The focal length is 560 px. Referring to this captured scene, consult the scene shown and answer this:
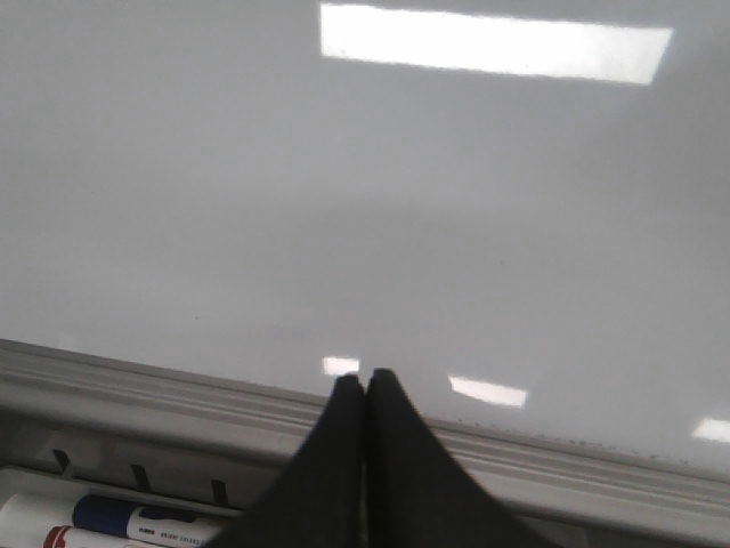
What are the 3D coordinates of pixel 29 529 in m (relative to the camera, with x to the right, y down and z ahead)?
(-0.153, 0.120, 0.252)

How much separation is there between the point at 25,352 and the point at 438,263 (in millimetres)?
183

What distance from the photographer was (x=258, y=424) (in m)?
0.24

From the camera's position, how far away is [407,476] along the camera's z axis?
7.7 centimetres

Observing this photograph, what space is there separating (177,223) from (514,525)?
0.642 ft

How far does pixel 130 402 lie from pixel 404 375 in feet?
0.39

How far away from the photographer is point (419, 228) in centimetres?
22.2

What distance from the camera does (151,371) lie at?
0.24m

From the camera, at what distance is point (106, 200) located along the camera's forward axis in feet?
0.76

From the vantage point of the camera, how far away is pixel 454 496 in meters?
0.07

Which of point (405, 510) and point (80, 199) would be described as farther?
point (80, 199)

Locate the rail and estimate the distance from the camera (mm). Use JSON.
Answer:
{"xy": [149, 383], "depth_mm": 245}

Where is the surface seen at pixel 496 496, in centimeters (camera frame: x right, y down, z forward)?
(5.0, 9.3, 22.3)

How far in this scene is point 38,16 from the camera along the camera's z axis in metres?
0.22

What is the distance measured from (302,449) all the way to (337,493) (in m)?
0.01

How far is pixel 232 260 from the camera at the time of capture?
23.1 centimetres

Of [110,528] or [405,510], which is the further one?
[110,528]
